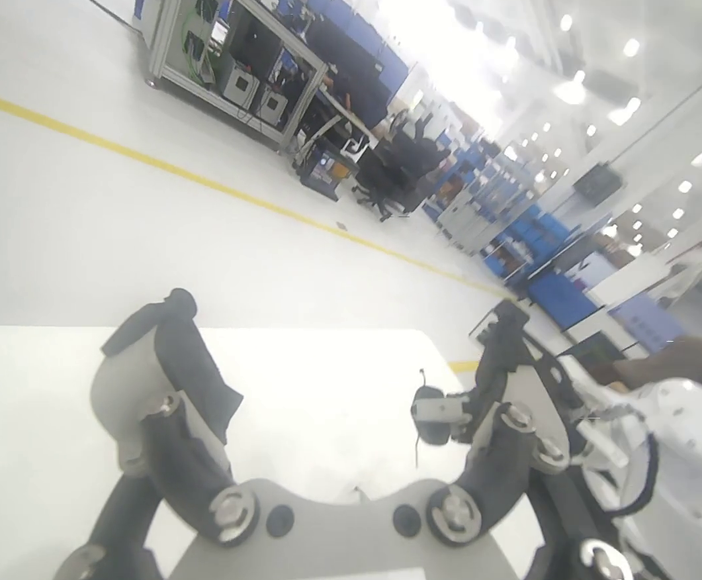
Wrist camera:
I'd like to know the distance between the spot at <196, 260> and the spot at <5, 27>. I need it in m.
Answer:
approx. 1.87 meters
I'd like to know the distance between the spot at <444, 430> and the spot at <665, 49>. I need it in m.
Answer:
approx. 6.78 meters
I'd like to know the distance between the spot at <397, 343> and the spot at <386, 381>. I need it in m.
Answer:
approx. 0.16 meters
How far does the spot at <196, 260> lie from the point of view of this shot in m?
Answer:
approx. 1.47 meters
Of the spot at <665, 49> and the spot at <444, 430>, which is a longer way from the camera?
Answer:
the spot at <665, 49>
